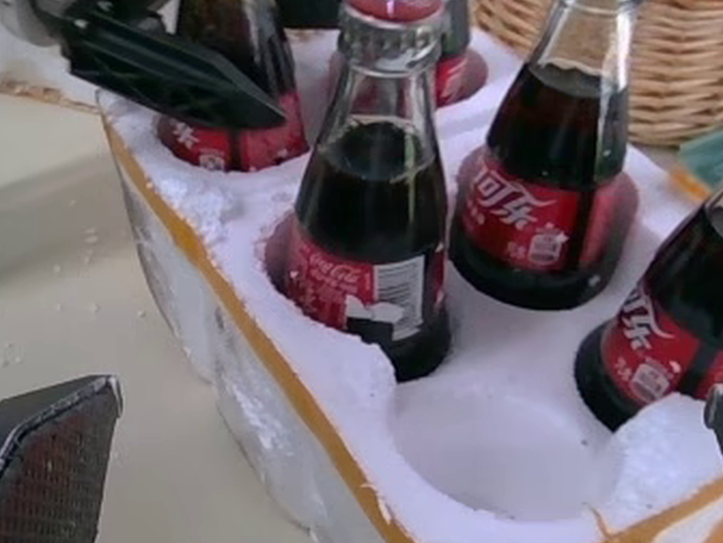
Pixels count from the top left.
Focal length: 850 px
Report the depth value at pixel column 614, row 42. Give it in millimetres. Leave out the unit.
273
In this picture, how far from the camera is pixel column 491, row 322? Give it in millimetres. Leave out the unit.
308
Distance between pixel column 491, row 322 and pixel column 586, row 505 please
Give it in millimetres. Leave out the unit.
91
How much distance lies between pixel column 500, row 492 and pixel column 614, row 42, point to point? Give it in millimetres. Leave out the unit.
141
